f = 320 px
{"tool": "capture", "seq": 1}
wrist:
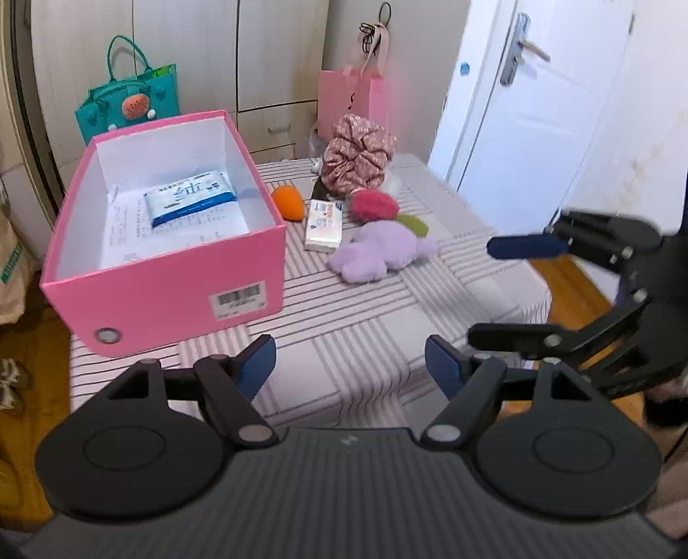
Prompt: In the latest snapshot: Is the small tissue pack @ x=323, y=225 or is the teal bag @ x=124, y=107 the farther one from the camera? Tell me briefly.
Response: Farther: the teal bag

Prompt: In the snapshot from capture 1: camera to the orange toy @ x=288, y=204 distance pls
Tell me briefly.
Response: Depth: 39.5 cm.

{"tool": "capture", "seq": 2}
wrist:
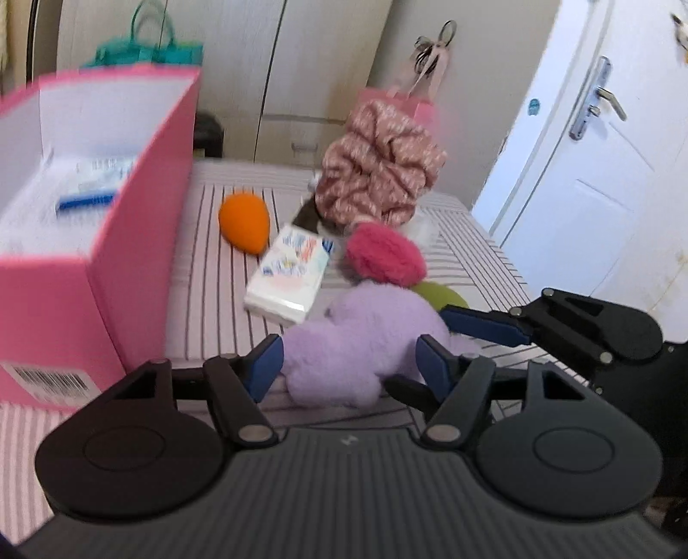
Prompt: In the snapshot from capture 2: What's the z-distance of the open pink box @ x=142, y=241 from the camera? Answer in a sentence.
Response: Its depth is about 11.4 cm.

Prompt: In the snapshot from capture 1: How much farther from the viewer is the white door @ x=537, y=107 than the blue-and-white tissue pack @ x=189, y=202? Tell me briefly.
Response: Roughly 41.6 cm.

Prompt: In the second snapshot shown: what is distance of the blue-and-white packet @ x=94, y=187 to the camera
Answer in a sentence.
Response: It's 21.6 cm away.

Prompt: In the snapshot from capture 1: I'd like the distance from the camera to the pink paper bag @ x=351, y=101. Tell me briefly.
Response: Estimated at 91.3 cm.

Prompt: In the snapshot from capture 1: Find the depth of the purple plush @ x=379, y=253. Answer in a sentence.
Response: I'd say 34.6 cm.

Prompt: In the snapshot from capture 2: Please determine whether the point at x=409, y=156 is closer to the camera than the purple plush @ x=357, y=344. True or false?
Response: False.

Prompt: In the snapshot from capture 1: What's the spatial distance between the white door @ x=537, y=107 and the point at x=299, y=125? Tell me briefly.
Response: Just about 92.3 cm.

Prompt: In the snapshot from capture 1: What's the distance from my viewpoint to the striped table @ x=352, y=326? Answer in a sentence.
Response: Its depth is about 31.4 cm.

